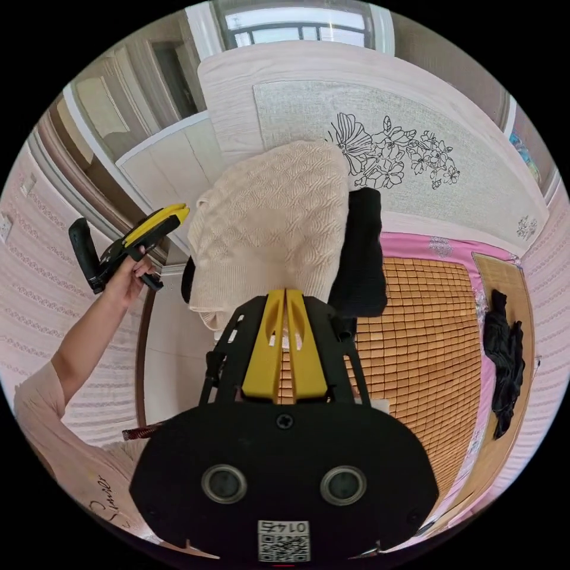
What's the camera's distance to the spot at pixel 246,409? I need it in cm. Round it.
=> Approx. 5 cm.
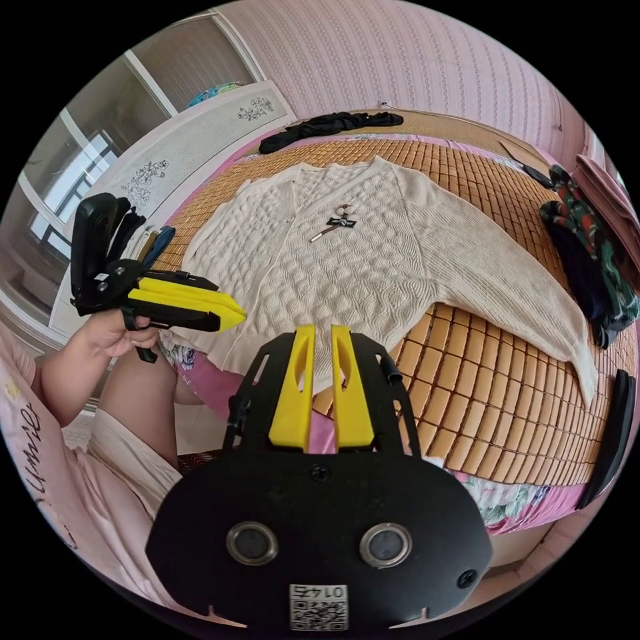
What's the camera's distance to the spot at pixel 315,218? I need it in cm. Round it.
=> Approx. 28 cm.
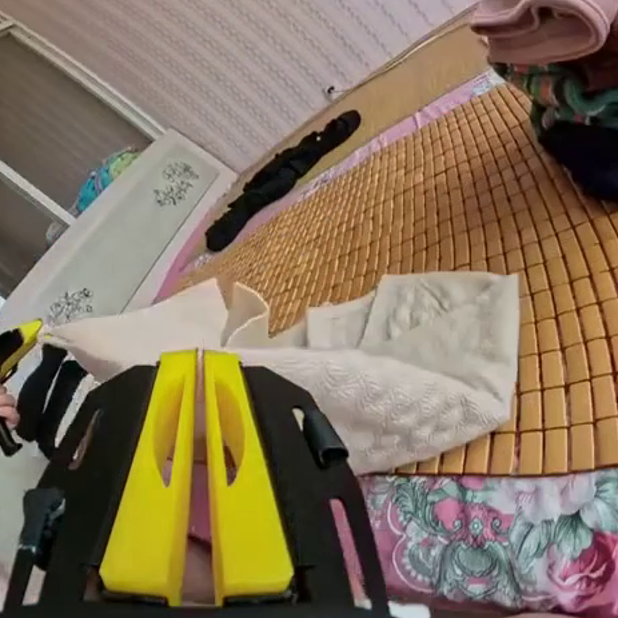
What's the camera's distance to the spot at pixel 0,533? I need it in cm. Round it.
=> Approx. 81 cm.
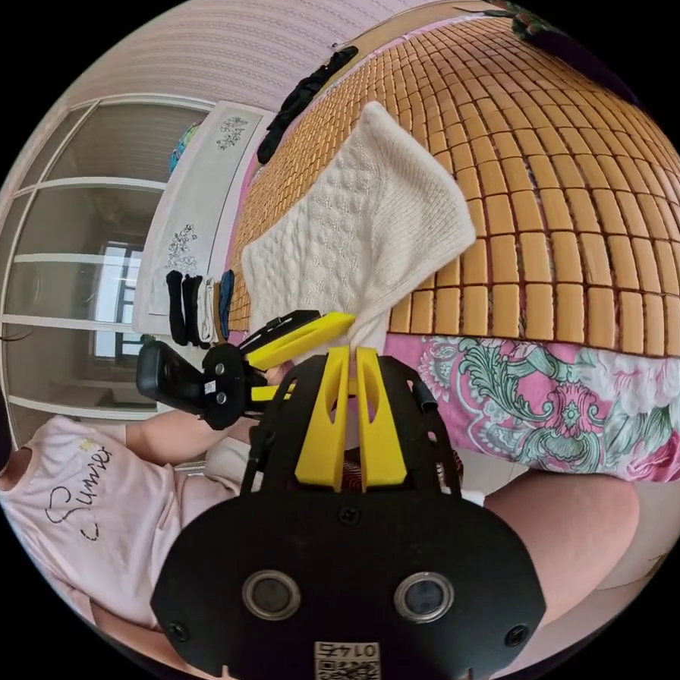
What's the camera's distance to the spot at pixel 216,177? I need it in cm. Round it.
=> Approx. 94 cm.
